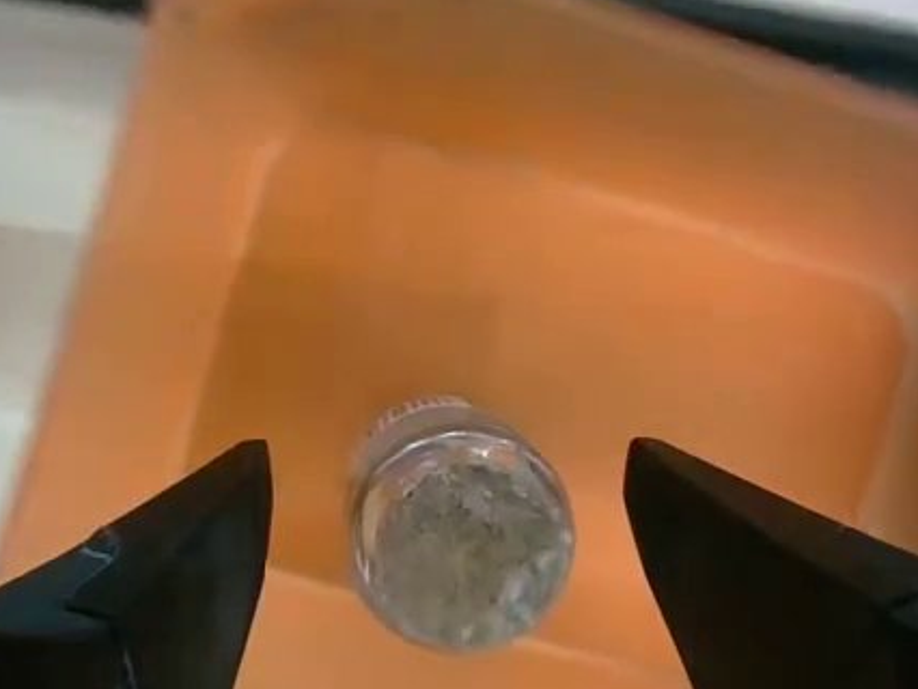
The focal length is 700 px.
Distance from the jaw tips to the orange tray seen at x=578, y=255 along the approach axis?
Looks like 0.082 metres.
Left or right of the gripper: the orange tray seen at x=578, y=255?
From what I can see, right.
